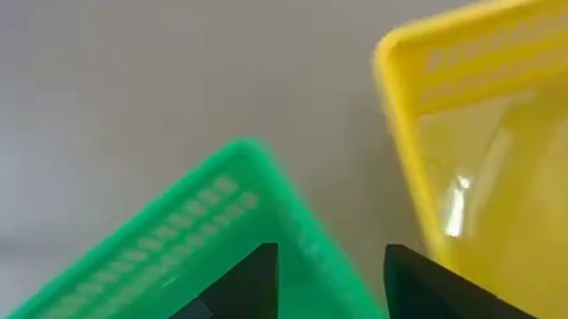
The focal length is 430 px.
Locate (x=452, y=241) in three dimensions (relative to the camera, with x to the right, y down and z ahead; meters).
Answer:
(0.074, 0.036, 0.185)

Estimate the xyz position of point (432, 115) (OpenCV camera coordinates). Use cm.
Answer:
(6.8, -2.0, 19.5)

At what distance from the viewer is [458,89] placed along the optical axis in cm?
17.7

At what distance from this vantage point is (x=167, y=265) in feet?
0.62

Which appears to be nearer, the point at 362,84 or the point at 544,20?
the point at 544,20

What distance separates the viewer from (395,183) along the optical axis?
19.4cm

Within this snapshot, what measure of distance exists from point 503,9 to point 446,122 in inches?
2.61

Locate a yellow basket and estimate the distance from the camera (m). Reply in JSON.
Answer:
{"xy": [555, 183], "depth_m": 0.182}

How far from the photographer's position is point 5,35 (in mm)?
243

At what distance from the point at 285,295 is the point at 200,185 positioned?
0.206 feet

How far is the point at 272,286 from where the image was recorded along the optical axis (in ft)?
0.28

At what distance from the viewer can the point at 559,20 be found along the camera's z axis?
5.85 inches

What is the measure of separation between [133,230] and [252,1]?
0.13 meters

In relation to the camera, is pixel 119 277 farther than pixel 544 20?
Yes

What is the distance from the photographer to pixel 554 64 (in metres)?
0.18

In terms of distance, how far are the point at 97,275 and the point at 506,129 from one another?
19.1 centimetres

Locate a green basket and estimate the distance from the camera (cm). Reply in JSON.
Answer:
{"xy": [172, 277], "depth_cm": 19.2}

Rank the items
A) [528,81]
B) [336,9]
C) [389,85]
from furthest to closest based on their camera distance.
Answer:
[336,9] > [528,81] > [389,85]

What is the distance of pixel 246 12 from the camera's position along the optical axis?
0.726 ft
